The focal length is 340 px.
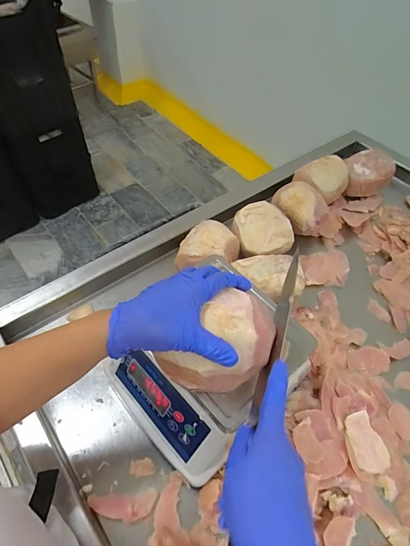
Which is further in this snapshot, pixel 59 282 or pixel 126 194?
pixel 126 194

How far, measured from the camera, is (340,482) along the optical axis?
480mm

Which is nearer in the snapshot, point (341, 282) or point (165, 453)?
point (165, 453)

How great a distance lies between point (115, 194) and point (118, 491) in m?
1.789

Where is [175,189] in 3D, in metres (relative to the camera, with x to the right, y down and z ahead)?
(-0.176, -0.498, 2.062)

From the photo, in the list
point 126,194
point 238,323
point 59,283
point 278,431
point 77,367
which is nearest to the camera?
point 278,431

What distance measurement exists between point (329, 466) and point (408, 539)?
0.437 feet

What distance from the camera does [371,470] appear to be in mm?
492

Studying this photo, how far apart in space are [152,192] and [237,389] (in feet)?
5.832

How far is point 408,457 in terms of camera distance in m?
0.531

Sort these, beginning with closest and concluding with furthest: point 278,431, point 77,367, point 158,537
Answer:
point 278,431, point 77,367, point 158,537

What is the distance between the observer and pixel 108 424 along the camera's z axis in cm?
52.7

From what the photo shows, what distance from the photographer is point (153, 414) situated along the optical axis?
1.579 ft

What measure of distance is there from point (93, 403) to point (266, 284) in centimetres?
34.4

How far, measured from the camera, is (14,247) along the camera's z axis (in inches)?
69.01

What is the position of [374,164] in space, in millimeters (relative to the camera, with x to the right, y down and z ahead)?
(411, -263, 836)

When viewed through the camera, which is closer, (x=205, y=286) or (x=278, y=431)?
(x=278, y=431)

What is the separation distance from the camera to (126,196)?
202.6 cm

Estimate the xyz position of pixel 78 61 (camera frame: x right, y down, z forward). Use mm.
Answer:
(-877, -1471, 2394)

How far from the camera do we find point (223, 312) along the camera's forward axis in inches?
14.34

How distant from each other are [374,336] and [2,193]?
66.63 inches

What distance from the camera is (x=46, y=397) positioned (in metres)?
0.339

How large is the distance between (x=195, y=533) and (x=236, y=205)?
0.596 meters
